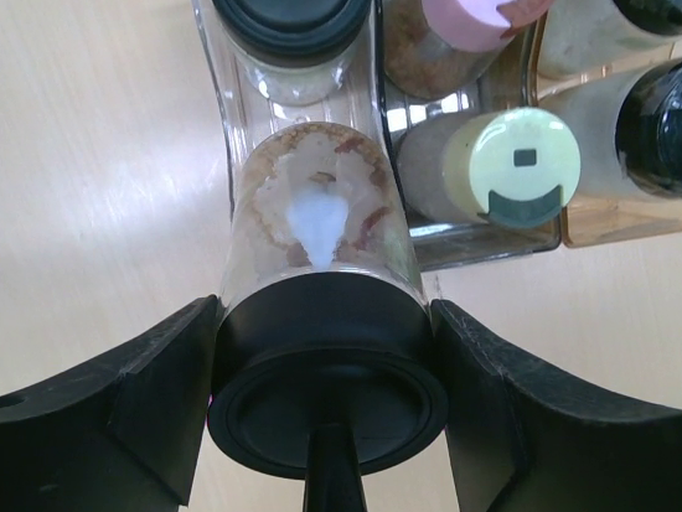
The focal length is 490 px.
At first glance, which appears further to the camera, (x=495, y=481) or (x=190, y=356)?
(x=190, y=356)

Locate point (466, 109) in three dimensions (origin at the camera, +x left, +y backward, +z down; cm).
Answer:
(-7.6, -29.0, -8.8)

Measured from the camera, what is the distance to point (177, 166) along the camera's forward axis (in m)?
0.282

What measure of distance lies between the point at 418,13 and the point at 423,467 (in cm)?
27.8

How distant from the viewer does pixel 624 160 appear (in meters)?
0.210

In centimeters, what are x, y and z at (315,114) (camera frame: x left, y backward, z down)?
(1.1, -20.6, -6.0)

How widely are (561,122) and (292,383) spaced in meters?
0.147

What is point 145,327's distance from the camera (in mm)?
297

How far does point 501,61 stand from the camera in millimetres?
264

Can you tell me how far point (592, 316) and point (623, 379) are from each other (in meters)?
0.053

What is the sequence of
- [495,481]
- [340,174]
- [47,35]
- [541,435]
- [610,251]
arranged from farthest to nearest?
[610,251], [47,35], [340,174], [495,481], [541,435]

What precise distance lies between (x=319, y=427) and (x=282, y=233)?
0.055 meters

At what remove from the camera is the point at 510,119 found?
184mm

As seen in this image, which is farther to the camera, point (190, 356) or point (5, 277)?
point (5, 277)

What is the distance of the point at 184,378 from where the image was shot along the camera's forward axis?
0.114m

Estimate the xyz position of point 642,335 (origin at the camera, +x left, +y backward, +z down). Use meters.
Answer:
(-0.205, -0.326, 0.054)

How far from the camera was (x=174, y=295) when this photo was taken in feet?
0.968

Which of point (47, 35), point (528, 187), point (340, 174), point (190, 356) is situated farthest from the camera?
point (47, 35)

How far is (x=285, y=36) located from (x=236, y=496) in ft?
0.936

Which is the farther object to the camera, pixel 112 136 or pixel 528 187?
pixel 112 136

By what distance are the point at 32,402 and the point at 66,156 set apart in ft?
0.801

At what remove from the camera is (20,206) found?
27.8 cm

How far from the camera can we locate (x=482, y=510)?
94 mm
